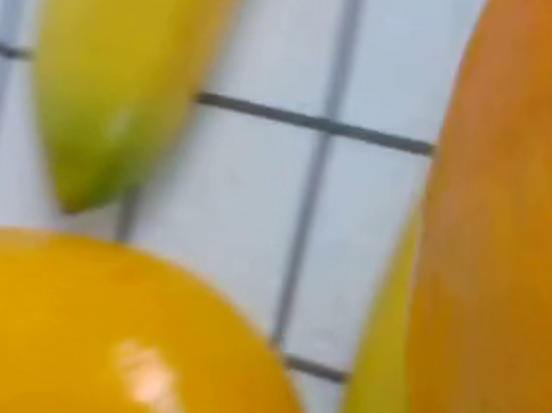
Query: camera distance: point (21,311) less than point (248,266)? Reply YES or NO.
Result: YES
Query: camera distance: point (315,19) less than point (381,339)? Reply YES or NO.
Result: NO
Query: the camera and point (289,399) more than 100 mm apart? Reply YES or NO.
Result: YES
